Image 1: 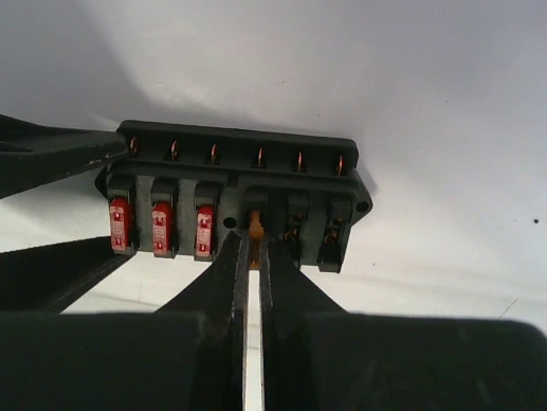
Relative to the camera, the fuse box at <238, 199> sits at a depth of 0.150 meters.
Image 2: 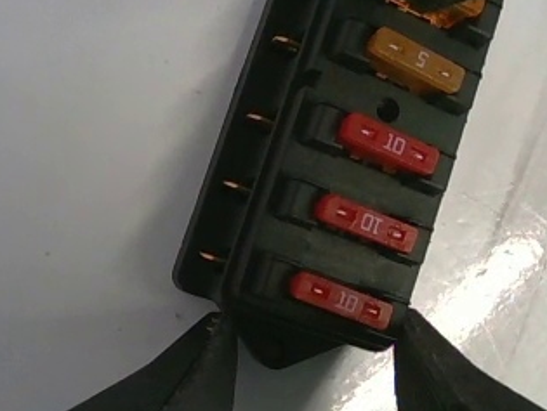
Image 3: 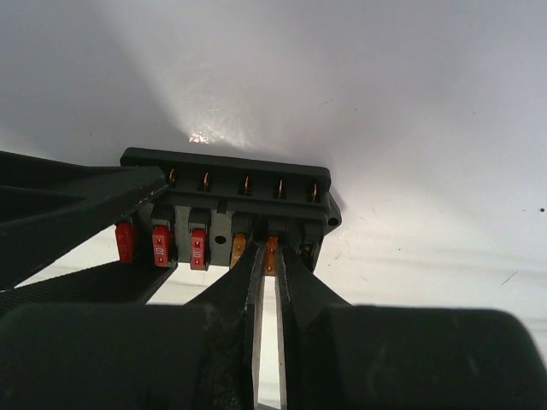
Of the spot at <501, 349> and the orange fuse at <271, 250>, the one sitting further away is the orange fuse at <271, 250>.
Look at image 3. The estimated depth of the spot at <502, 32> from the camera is 0.116 meters.
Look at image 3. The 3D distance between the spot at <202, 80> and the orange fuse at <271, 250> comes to 0.071 meters.
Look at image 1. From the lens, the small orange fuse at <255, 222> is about 0.146 meters away.
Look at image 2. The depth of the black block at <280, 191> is 0.133 meters.
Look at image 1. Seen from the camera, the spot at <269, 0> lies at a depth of 0.137 meters.
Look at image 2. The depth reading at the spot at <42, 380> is 0.146 meters.
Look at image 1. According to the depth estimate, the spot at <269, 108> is 0.158 meters from the camera.
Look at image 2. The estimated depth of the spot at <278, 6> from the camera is 0.149 meters.
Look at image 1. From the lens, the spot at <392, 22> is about 0.140 meters away.
